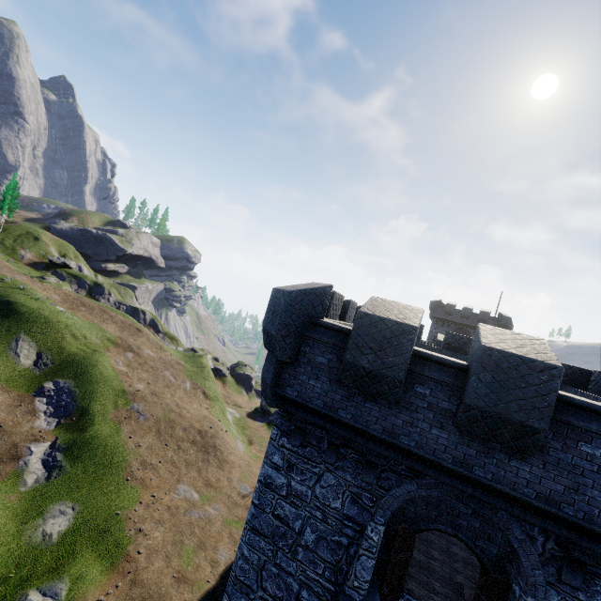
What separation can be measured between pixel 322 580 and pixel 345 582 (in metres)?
0.60

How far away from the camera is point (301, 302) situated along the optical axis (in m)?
7.81

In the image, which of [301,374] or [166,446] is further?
[166,446]

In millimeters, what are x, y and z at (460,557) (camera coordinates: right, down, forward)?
(5840, 9368, 10961)

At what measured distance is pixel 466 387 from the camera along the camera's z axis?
618 centimetres

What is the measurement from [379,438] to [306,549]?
12.3 ft

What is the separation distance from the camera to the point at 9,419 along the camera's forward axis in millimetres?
24188

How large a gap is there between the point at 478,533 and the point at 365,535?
2.85m

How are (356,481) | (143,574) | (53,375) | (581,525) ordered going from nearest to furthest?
(581,525) → (356,481) → (143,574) → (53,375)

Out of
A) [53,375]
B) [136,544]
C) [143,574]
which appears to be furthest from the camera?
[53,375]

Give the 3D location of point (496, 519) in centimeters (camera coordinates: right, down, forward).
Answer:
(411, 460, 630)

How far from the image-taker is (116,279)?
242 feet

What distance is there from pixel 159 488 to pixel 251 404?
37169mm

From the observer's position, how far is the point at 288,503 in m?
8.07

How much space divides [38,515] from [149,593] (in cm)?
930

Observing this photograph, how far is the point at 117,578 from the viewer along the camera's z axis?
16266mm

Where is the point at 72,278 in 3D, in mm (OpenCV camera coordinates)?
(-39359, -3814, 51938)

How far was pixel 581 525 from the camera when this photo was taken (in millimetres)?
5465

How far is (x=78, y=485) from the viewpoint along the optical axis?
2120cm

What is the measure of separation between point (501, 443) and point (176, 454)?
27797 mm

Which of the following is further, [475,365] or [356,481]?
[356,481]

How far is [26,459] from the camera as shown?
2214cm

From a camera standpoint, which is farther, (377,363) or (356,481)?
(356,481)
